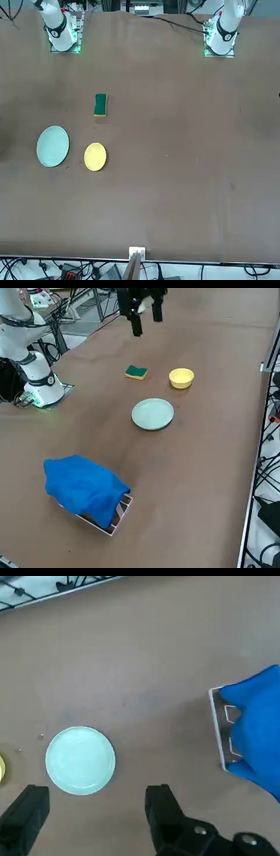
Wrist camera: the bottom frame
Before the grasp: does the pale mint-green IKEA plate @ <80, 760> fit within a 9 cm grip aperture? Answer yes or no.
no

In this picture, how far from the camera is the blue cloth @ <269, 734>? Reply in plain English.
Roughly 44.6 cm.

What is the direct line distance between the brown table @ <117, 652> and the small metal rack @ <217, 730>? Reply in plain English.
33.9 cm

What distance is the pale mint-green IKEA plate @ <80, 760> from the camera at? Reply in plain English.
Depth: 61.1 cm.

